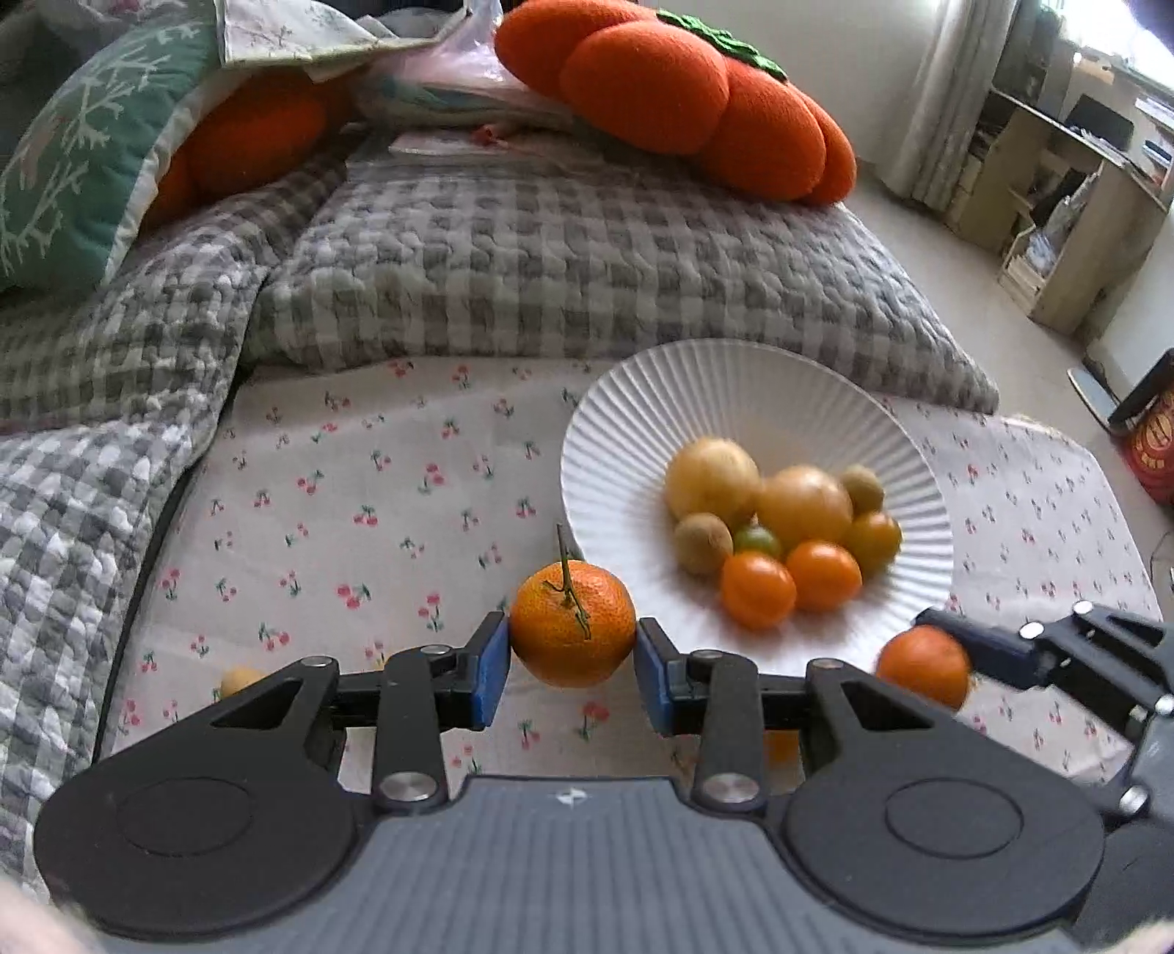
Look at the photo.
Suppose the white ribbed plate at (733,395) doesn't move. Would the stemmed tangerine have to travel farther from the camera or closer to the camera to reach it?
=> farther
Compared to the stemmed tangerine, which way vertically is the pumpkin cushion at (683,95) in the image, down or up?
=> up
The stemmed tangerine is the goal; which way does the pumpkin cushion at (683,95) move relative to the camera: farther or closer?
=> closer
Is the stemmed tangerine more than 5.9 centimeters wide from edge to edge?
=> No
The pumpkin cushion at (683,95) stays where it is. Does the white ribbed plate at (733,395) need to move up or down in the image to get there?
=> up
